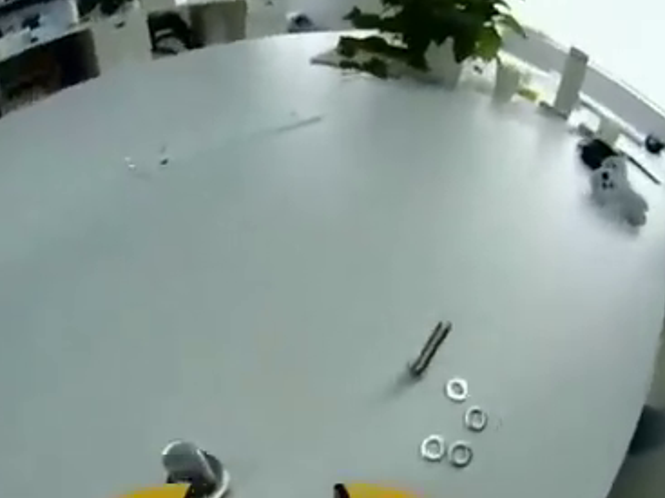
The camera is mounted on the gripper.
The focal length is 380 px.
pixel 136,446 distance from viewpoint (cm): 19.9
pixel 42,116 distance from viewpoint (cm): 59.9
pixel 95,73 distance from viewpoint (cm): 227.0
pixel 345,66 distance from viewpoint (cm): 74.4
